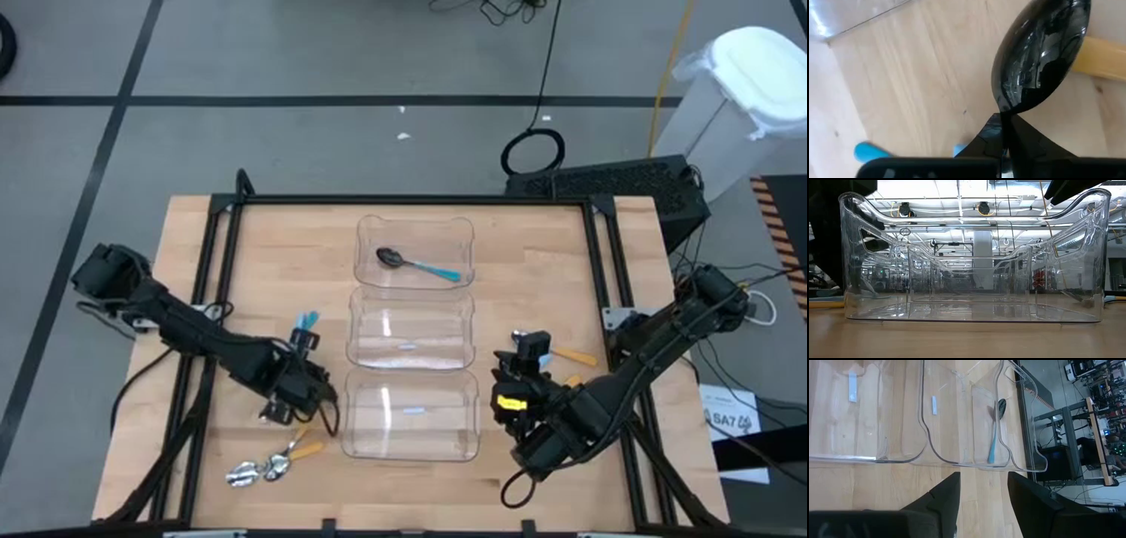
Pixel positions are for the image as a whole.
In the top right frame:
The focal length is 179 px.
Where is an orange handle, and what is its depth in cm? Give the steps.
Pixel: (1122, 61)
Endpoints: (1115, 80), (1123, 45)
Apparent span = sqrt((1123 - 1115)**2 + (80 - 45)**2) = 36 px
Physical span ~ 1.9 cm
Distance from the camera = focal length * physical span / apparent span = 179 * 1.9 / 36 = 9.4 cm
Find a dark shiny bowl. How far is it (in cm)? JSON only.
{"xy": [1042, 53], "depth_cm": 8.5}
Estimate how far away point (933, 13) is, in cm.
12.4
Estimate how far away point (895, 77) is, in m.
0.144
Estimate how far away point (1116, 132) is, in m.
0.109
